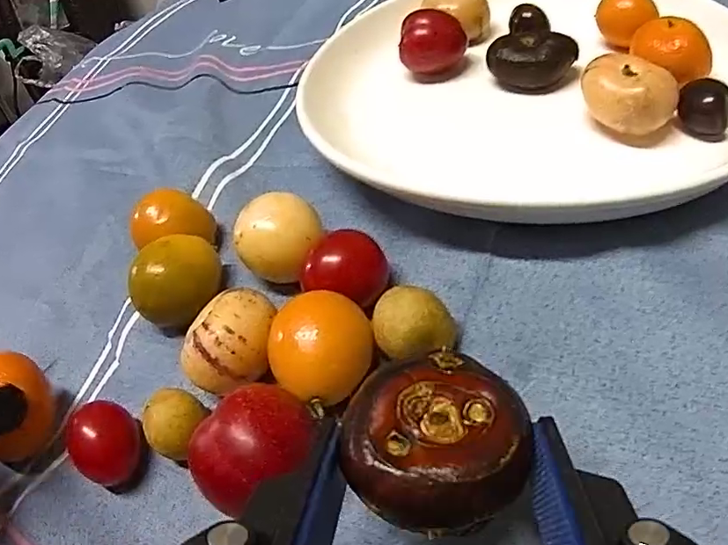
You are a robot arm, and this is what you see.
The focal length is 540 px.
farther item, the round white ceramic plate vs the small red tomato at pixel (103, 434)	the round white ceramic plate
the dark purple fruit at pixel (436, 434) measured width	3.9 cm
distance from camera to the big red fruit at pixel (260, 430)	14.1 cm
